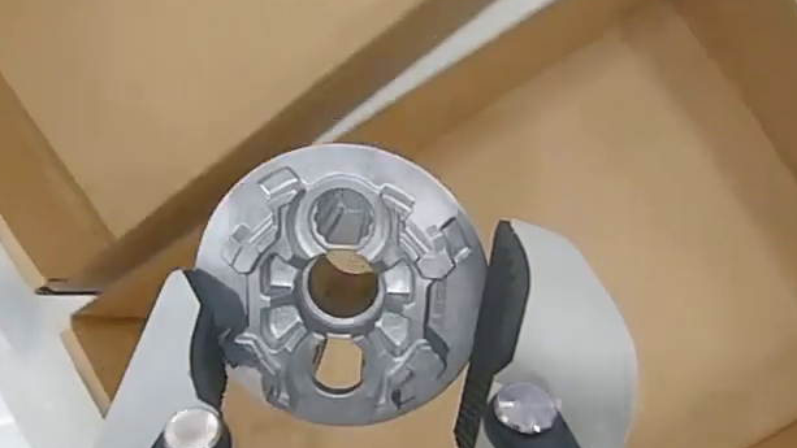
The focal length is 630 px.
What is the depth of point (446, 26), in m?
0.292
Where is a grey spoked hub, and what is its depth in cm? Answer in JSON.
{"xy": [398, 266], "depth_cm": 12.1}
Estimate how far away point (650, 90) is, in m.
0.288
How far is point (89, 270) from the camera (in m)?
0.273
